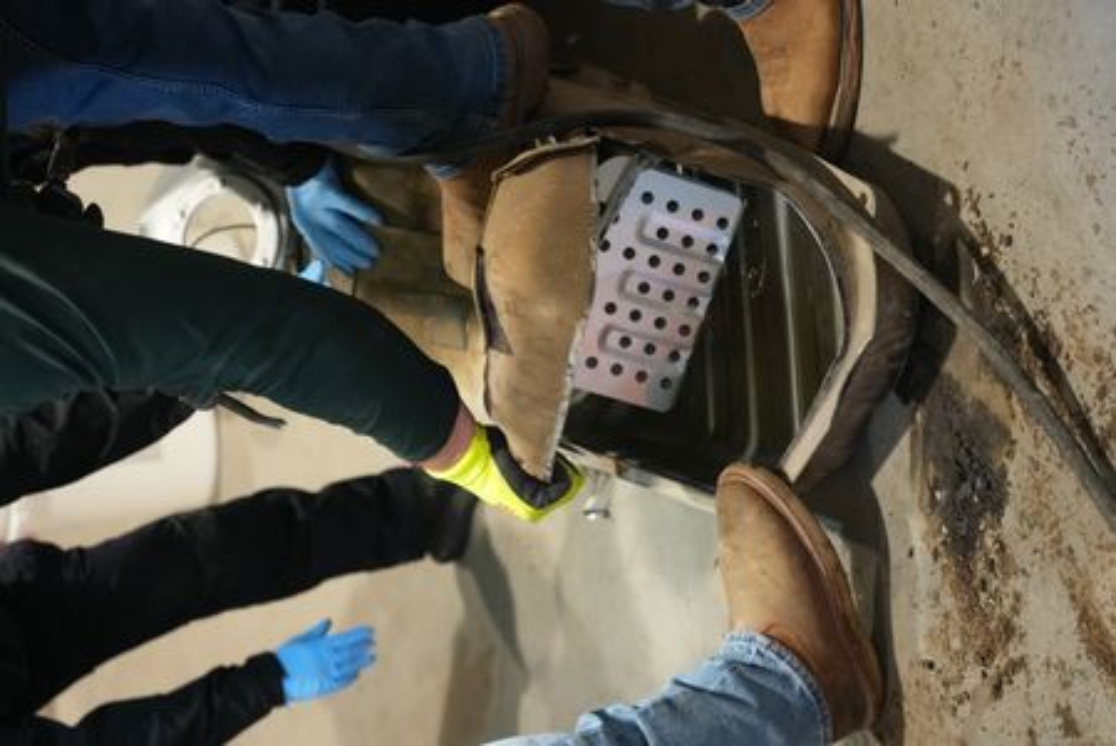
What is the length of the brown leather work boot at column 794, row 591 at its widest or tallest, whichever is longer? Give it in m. It's 0.32 meters long.
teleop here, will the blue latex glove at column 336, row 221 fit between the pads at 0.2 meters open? Yes.
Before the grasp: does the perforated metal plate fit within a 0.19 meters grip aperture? Yes.
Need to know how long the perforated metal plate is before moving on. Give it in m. I make the perforated metal plate about 0.27 meters.
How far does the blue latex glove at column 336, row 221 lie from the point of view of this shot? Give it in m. That's 2.33 meters.
